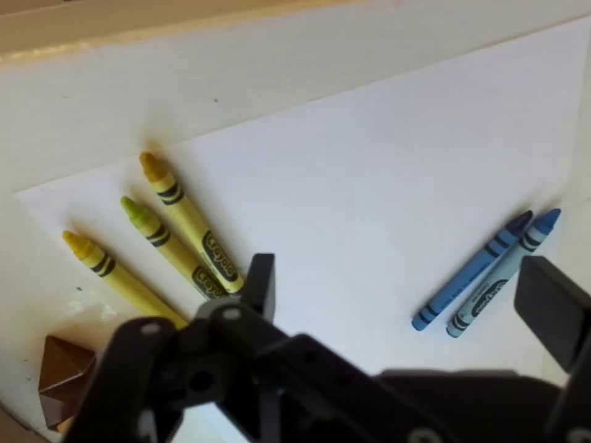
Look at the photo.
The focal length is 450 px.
> am i right that the darker blue crayon at (471,272) is further from camera than the yellow-green crayon at (172,249)
Return JSON.
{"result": true}
> Give the range difference of the yellow crayon at (127,286) relative to the pale table at (65,111). Use cm. Roughly is fine. Return JSON.
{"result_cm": 4}
> The yellow crayon at (127,286) to the orange-yellow crayon at (191,223), how far in cm? Roughly is fine. Return JSON.
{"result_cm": 4}
> What's the distance to the orange-yellow crayon at (191,223) from the camera position in cm? Roughly is fine. Return JSON.
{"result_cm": 18}
> Between the spot at pixel (364,330) and the paper at (355,184), which is at greater depth? Return JSON.
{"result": "spot at pixel (364,330)"}
> Which lies at a shorter distance from the camera: the spot at pixel (429,378) or the spot at pixel (569,355)? Return JSON.
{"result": "spot at pixel (429,378)"}
